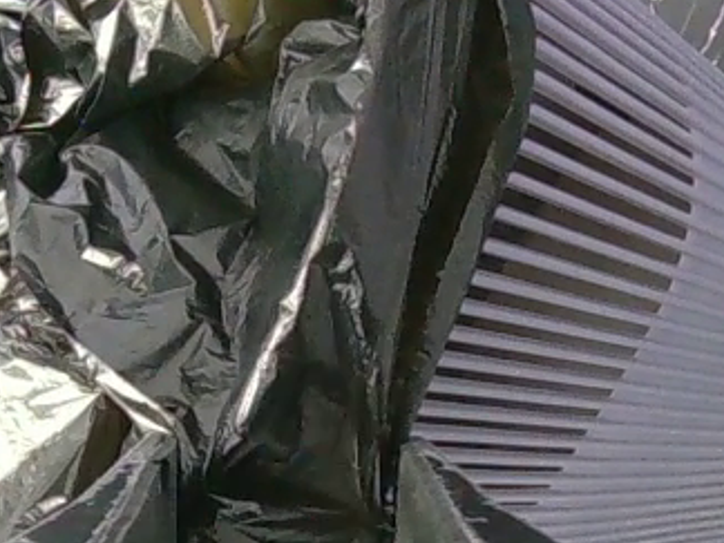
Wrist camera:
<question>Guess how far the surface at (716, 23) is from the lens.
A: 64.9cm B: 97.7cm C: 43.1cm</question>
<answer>C</answer>
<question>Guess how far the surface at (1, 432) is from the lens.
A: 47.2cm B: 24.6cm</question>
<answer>B</answer>
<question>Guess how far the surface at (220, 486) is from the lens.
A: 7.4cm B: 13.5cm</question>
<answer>B</answer>
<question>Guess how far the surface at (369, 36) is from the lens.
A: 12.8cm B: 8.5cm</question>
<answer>A</answer>
